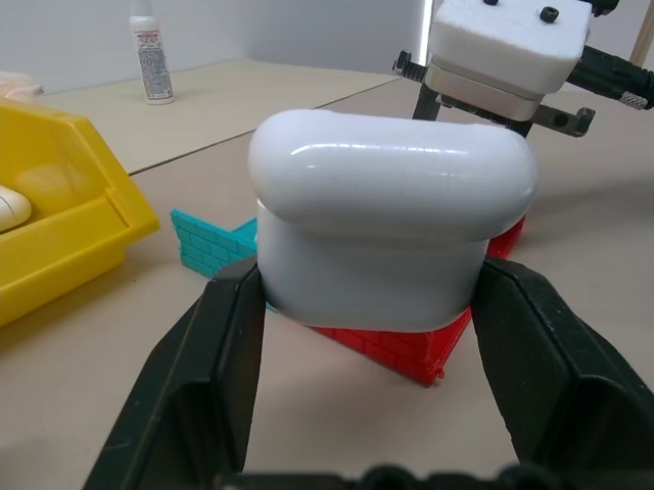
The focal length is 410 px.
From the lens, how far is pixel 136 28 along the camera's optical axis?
49.1 cm

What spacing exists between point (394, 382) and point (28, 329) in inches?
6.06

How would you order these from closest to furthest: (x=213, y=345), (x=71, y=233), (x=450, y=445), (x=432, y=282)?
(x=213, y=345)
(x=432, y=282)
(x=450, y=445)
(x=71, y=233)

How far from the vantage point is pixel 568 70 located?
122 millimetres

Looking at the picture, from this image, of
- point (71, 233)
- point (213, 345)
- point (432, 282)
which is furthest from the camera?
point (71, 233)

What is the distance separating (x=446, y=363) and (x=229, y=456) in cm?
10.5

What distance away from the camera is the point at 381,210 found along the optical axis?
0.070 metres

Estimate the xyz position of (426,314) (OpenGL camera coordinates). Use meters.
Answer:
(0.023, -0.015, -0.089)

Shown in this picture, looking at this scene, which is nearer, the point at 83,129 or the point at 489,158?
the point at 489,158

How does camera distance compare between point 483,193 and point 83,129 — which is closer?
point 483,193

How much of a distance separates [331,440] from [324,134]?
0.319ft

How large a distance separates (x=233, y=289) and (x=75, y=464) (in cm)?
9.0

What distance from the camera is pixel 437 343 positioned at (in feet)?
0.503

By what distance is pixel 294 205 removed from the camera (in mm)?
70

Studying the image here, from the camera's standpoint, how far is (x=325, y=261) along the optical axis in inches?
3.28

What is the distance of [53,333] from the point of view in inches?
6.60

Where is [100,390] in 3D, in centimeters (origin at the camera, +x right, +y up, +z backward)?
(-8.0, -5.1, -14.3)

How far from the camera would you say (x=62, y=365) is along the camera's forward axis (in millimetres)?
153

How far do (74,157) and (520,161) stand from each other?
20.3 cm

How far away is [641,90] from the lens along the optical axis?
17.1 centimetres

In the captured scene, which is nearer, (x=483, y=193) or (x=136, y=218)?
(x=483, y=193)

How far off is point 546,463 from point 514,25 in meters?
0.124

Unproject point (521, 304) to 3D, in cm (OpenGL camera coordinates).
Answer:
(3.6, -1.0, -7.3)
